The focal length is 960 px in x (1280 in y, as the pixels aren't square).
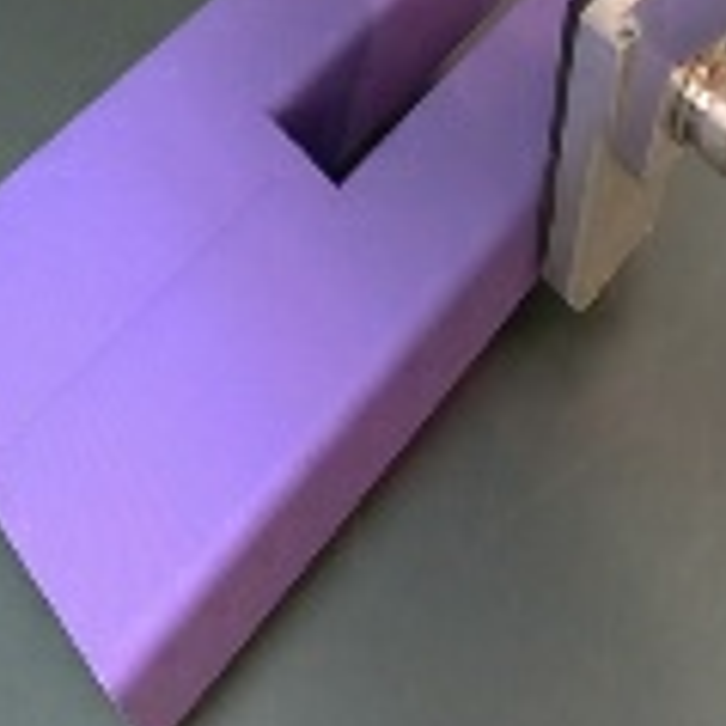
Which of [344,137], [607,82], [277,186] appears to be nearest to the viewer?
[607,82]

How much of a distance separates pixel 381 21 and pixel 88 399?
0.062 metres

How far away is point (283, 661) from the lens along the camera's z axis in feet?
0.404

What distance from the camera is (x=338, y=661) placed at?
0.402 ft

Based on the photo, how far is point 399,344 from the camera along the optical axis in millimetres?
120

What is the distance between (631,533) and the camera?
0.128 meters

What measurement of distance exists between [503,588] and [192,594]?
41mm

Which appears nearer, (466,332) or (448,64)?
(466,332)

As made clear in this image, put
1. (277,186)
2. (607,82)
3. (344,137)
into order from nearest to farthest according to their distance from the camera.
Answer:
(607,82) → (277,186) → (344,137)

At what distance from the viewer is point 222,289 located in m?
0.122

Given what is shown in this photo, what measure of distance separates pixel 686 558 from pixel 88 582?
7.5cm

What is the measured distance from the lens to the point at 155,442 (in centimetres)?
11.4

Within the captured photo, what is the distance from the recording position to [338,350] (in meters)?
0.119

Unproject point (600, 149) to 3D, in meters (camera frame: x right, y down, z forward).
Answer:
(0.030, -0.020, 0.118)

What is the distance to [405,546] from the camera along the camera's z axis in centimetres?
12.9

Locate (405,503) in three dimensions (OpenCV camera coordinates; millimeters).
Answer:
(6, 14, 132)

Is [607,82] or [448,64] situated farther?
[448,64]

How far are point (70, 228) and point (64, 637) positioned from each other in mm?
40

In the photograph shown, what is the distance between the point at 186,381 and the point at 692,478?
2.72 inches

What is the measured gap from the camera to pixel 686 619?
122 mm

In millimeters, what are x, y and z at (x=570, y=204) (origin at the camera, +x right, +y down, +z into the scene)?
(28, -16, 127)

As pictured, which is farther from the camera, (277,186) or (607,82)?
(277,186)

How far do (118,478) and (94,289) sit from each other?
2.1 centimetres
